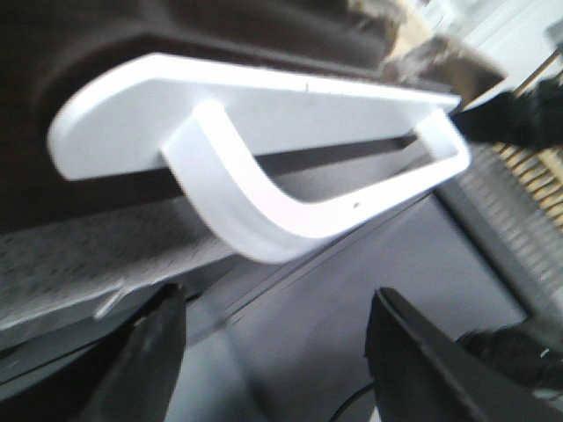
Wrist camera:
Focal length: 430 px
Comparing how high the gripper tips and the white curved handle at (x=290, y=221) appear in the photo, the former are lower.
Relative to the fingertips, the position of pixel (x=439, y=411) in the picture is lower.
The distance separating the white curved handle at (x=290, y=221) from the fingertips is 5 cm.
